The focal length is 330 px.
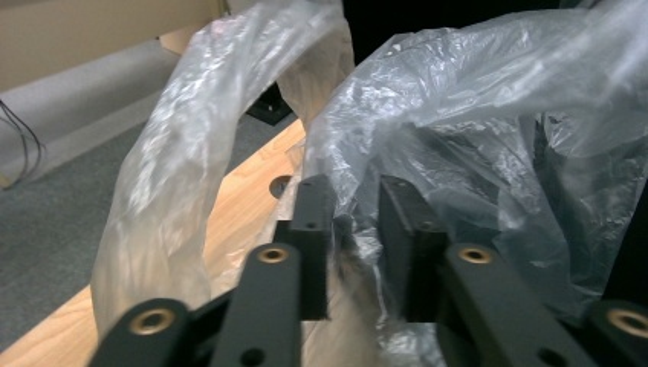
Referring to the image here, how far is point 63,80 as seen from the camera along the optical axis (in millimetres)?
1824

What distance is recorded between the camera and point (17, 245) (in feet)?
3.660

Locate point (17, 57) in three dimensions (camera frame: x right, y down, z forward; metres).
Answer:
(-1.056, -0.435, 1.138)

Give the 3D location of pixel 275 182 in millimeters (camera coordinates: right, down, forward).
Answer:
(-70, -1, 483)

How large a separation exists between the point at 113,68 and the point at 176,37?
0.409 meters

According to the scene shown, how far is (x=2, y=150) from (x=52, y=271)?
0.748 meters

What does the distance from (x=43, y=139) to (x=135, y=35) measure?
626 mm

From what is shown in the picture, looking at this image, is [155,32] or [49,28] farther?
[155,32]

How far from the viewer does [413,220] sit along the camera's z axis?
0.255 feet

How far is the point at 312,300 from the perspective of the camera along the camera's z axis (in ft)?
0.253

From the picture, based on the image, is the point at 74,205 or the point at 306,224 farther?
the point at 74,205

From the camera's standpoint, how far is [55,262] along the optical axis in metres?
1.081

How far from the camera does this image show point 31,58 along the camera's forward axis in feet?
3.847

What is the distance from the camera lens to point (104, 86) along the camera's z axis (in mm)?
1810

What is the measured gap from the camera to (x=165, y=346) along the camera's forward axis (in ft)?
0.170

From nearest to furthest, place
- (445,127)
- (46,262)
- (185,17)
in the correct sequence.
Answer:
(445,127)
(46,262)
(185,17)

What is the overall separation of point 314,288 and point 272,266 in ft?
0.049

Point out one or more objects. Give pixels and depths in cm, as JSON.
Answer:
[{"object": "bag", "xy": [460, 115], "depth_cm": 14.0}]
